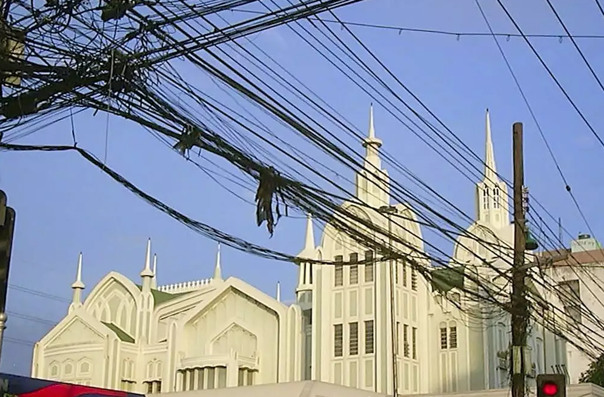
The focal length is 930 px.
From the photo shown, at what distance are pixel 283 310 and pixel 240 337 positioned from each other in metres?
3.39

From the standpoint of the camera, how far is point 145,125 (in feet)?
40.1

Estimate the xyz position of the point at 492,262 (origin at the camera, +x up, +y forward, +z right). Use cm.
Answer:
(-345, 4996, 1032)

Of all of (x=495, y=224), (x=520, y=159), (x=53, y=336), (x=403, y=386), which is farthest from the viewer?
(x=495, y=224)

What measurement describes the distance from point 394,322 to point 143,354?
60.1 feet

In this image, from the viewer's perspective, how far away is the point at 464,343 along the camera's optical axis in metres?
58.4

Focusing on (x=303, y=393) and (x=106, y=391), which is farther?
(x=303, y=393)

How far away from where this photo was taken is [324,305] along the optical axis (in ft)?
193

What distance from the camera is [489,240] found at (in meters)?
61.8

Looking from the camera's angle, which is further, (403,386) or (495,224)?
(495,224)

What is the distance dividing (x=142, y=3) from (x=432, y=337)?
5058 centimetres

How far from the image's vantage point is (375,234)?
1927 inches

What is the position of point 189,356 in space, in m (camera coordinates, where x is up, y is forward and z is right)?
(-10.29, 60.22, -7.29)

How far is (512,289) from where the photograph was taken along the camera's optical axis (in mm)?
22091

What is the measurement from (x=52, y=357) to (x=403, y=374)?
25.3 metres

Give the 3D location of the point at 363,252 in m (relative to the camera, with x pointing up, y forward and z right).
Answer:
(-3.30, 56.47, 3.74)

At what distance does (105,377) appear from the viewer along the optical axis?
61047 millimetres

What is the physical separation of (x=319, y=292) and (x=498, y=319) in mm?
11516

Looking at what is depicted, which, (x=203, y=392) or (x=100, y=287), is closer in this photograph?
(x=203, y=392)

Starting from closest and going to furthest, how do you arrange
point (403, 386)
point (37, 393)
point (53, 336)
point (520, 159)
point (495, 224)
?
point (37, 393) → point (520, 159) → point (403, 386) → point (53, 336) → point (495, 224)

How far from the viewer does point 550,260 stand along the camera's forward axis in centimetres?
2381

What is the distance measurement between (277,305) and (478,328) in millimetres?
13059

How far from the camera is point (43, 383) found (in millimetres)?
18831
